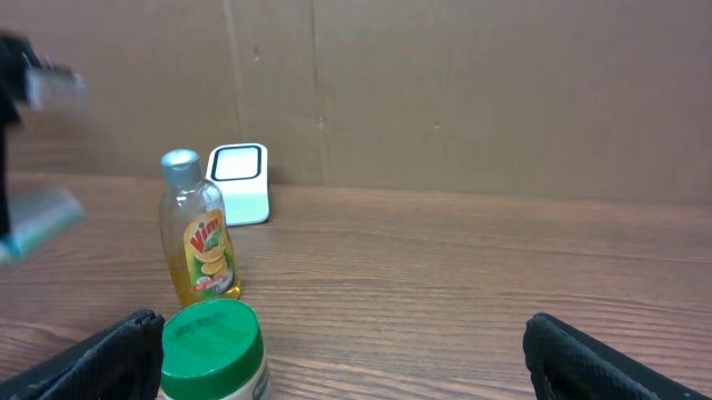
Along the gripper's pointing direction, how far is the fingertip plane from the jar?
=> 0.07 meters
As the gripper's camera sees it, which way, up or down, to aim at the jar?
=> Down
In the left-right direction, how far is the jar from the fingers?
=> 0.08 meters left
